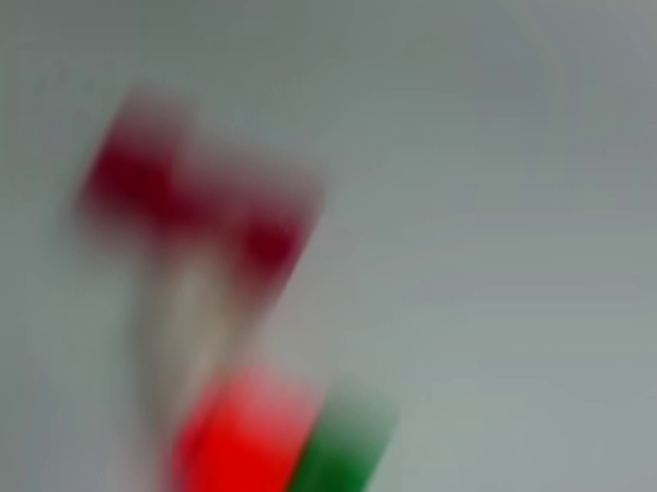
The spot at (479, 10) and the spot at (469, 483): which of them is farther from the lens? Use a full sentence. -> In this photo, of the spot at (479, 10) and the spot at (469, 483), the more distant one is the spot at (479, 10).
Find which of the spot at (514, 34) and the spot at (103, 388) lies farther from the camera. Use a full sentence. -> Comparing the spot at (514, 34) with the spot at (103, 388), the object at greater depth is the spot at (514, 34).
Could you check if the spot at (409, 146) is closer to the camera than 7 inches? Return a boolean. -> false
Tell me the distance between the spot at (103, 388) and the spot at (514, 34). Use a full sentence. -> Between the spot at (103, 388) and the spot at (514, 34), the distance is 5.9 inches.
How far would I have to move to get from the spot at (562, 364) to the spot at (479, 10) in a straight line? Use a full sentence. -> In the real scene, the spot at (562, 364) and the spot at (479, 10) are separated by 4.0 inches, point to point.
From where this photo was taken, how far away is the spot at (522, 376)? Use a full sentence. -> From the lens, the spot at (522, 376) is about 13.6 inches away.
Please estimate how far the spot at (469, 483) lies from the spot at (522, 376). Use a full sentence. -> A string stretched from the spot at (469, 483) to the spot at (522, 376) would measure 1.2 inches.
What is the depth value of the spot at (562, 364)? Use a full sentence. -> The camera sees the spot at (562, 364) at a depth of 13.8 inches.
